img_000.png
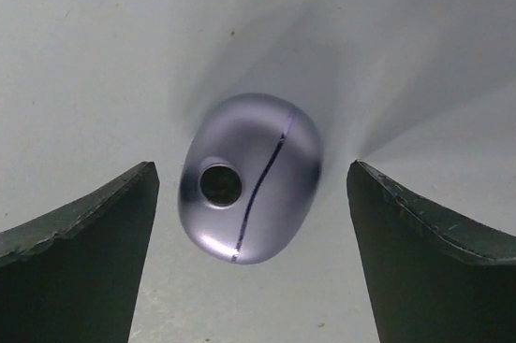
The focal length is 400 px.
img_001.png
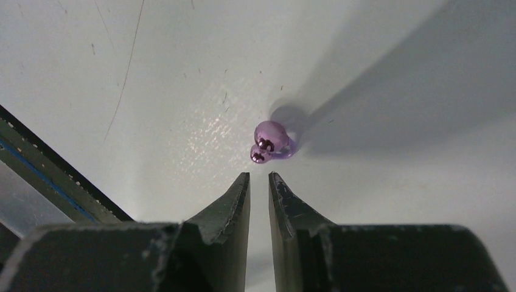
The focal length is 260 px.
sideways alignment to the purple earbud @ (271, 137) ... Right by 0.6cm.
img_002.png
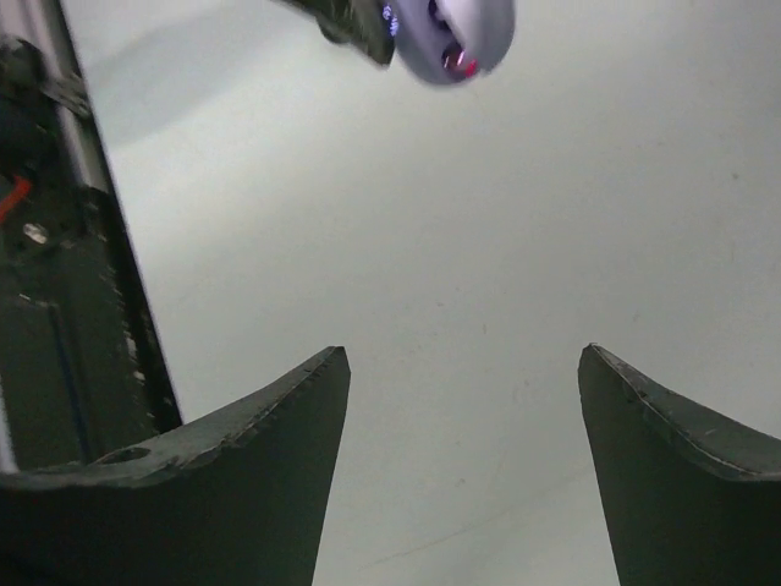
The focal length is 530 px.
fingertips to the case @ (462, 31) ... 11.0cm.
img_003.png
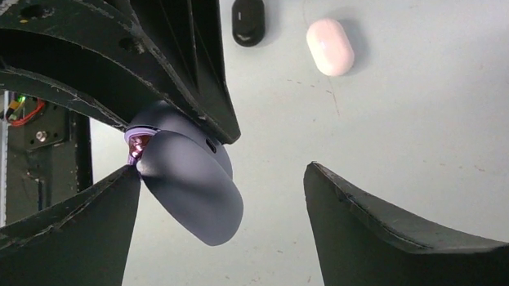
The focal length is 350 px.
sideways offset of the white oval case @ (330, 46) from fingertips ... Right by 11.1cm.
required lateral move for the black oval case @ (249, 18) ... Right.
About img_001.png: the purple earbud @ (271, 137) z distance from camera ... 14.3cm.
